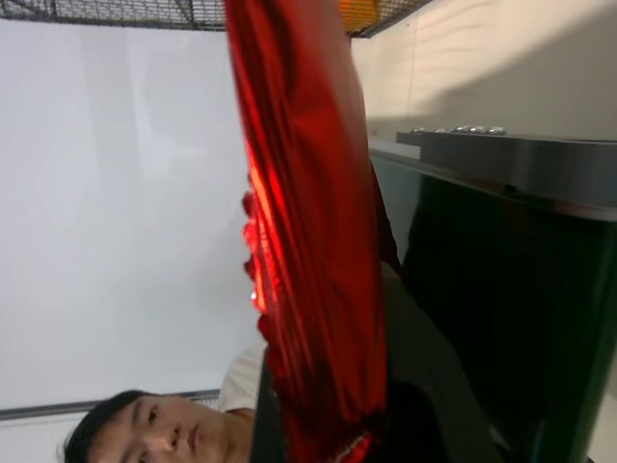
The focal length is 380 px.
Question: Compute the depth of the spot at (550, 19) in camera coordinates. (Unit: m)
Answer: 0.193

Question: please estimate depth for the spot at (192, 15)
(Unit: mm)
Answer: 412

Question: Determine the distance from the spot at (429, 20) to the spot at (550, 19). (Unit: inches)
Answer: 5.6

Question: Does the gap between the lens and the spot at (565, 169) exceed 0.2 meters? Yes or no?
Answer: no

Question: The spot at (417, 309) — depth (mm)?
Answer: 70

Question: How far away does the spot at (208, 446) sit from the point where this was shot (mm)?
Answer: 525

